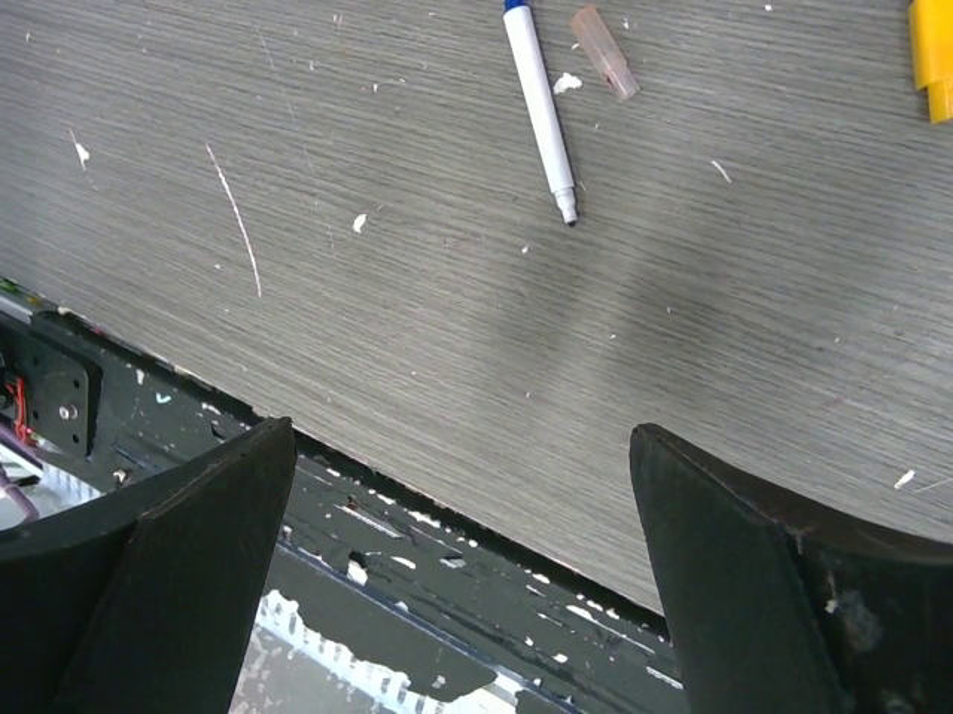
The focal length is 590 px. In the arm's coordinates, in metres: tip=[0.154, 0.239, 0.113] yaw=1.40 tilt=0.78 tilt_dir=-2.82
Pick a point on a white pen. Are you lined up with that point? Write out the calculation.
White pen: pixel (521, 36)
Where the gripper would land if lowered straight down: (567, 360)
Offset right in the image ~ -0.018 m
Offset up in the image ~ 0.122 m
Image right, in the arm's axes = (cos(yaw), sin(yaw)) = (cos(1.40), sin(1.40)) = (0.170, 0.985)
Image up, in the arm's axes = (-sin(yaw), cos(yaw)) = (-0.985, 0.170)
Move = offset right * image right + offset up * image up = -0.018 * (0.170, 0.985) + 0.122 * (-0.985, 0.170) = (-0.123, 0.003) m
Goal = tip + move = (0.154, 0.239) + (-0.123, 0.003) = (0.031, 0.242) m
Length of the move = sqrt((-0.123)**2 + 0.003**2) = 0.123 m
Lined up (within 0.02 m)? 0.123 >= 0.02, so no
